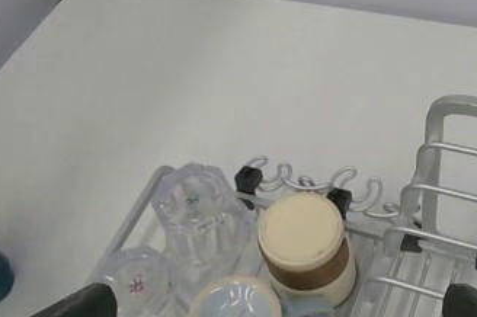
Check whether the width of the cup at <300, 234> is under 0.03 meters.
no
distance from camera to the cup at <300, 234>?
0.42 meters from the camera.
